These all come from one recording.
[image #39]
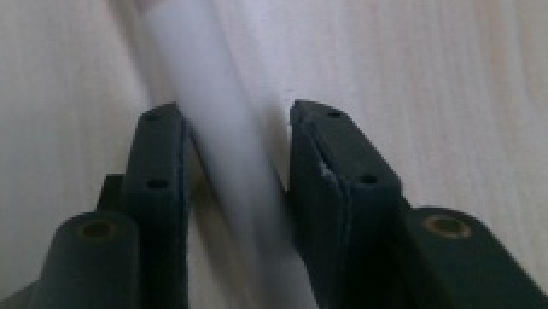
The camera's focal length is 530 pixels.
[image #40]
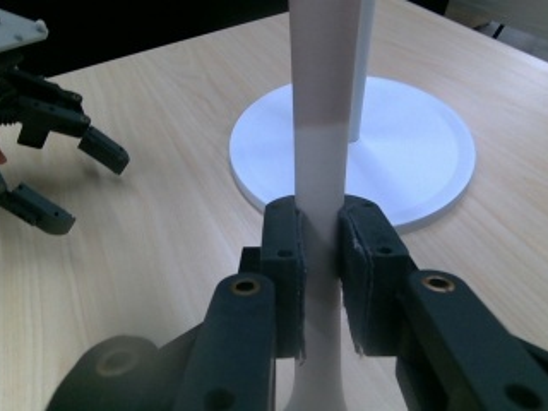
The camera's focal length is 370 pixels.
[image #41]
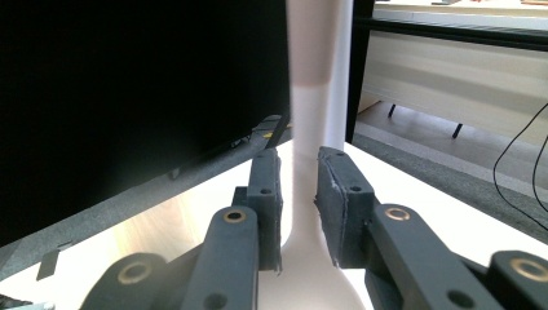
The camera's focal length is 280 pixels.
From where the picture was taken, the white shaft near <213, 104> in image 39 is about 9 cm away.
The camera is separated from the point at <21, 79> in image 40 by 28 cm.
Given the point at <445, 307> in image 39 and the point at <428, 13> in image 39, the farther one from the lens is the point at <428, 13> in image 39.
